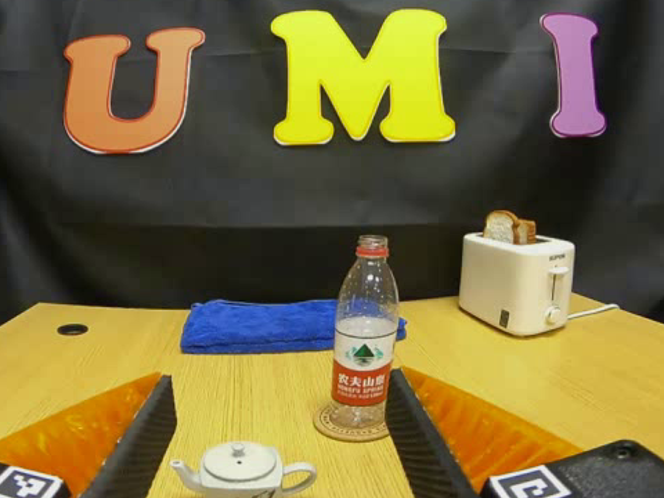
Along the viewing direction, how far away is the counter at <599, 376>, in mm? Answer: 463 millimetres
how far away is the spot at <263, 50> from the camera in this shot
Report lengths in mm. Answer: 722 millimetres
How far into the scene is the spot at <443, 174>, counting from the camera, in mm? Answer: 754 millimetres
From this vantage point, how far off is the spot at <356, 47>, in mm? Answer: 719 millimetres
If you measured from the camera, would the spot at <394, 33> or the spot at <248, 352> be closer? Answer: the spot at <248, 352>
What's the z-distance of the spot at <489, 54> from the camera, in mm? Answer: 716 millimetres
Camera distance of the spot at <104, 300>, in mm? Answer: 776 millimetres
